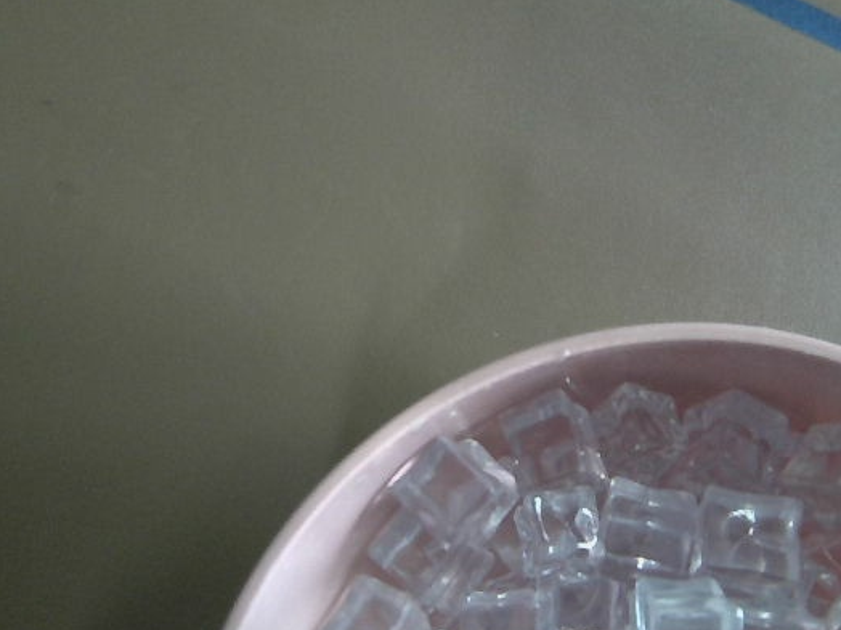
(1) In the real world, how wide is the ice at (x=649, y=525), in mm?
Solution: 25 millimeters.
(2) Estimate how far from the lens the ice at (x=649, y=525) is. Answer in mm.
Solution: 197 millimeters.
